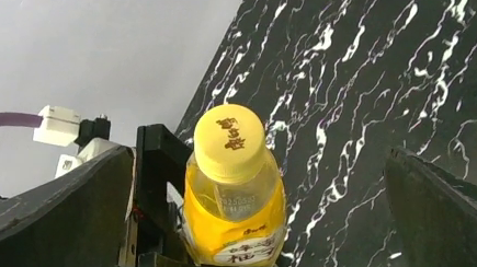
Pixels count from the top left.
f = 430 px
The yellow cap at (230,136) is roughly 2.9cm across.
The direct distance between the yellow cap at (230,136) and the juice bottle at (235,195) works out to 3.4cm.
